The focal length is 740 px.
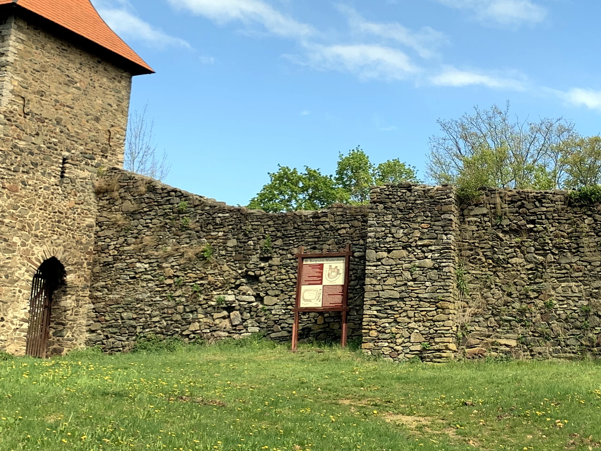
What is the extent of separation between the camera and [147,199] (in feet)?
64.1

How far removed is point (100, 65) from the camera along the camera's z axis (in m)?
20.0

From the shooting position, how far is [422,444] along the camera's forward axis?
28.5ft

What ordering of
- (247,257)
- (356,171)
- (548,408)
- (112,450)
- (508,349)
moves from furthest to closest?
(356,171) → (247,257) → (508,349) → (548,408) → (112,450)

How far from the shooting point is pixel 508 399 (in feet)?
35.1

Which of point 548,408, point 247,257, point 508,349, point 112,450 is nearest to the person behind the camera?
point 112,450

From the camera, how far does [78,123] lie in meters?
19.4

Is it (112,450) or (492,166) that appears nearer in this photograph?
(112,450)

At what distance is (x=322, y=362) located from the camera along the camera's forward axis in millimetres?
14837

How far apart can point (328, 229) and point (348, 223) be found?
500 mm

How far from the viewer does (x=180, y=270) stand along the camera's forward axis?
18790mm

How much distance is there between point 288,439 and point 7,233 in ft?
36.3

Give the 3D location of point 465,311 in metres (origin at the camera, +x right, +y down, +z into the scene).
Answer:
(3.42, 1.75, 15.10)

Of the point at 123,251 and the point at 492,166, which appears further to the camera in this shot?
the point at 492,166

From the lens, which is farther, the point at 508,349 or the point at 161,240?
the point at 161,240

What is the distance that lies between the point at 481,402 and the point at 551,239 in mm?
5226

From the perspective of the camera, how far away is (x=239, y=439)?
348 inches

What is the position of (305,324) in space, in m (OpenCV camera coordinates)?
(0.19, 2.16, 17.09)

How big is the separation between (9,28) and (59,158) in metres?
3.26

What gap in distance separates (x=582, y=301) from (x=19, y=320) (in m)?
12.3

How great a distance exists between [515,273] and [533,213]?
1308 mm

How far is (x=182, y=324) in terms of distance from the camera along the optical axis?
18555 mm

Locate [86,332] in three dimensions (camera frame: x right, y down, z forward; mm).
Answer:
(-5162, 2542, 19673)
